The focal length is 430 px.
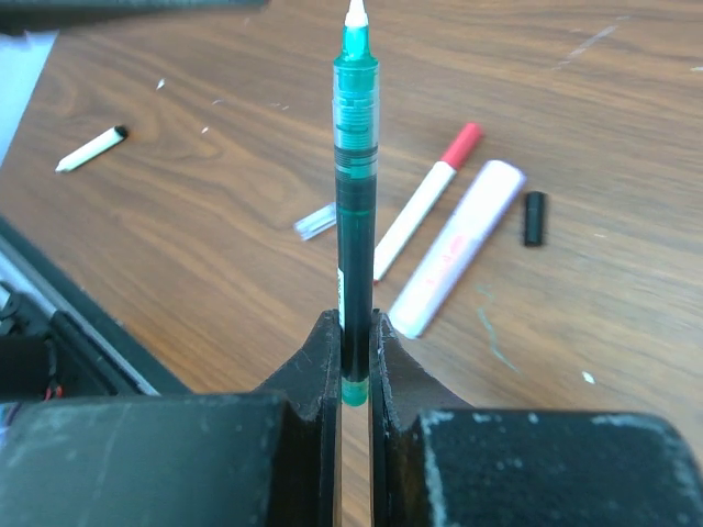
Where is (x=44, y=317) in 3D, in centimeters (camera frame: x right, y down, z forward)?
(-32.0, 4.8, 43.3)

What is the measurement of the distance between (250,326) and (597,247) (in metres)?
0.240

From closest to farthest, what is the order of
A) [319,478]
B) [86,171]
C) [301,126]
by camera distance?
[319,478] < [301,126] < [86,171]

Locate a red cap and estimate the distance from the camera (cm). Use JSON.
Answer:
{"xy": [462, 145], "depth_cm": 26.8}

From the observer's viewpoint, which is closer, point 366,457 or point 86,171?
point 366,457

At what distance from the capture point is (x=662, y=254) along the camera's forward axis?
0.731ft

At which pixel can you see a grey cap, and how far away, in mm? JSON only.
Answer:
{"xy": [315, 222], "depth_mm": 313}

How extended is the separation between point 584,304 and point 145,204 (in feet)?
1.230

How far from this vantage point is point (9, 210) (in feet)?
1.675

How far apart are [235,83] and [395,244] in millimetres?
218

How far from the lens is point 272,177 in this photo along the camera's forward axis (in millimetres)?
342

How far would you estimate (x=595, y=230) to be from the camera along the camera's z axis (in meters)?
0.238

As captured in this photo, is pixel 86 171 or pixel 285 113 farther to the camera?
pixel 86 171

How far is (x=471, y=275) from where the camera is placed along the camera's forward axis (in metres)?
0.264

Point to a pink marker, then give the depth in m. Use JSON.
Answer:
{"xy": [456, 248], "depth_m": 0.254}

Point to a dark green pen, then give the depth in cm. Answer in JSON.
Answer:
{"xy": [355, 165], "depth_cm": 9.4}

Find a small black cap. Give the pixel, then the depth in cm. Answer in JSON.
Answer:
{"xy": [534, 217], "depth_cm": 24.4}

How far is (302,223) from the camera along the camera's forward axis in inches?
12.48

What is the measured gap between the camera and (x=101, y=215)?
1.411 ft

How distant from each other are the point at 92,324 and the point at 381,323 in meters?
0.391

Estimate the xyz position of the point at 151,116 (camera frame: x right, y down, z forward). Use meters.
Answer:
(-0.204, -0.150, 0.418)

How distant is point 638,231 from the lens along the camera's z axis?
22.9 cm
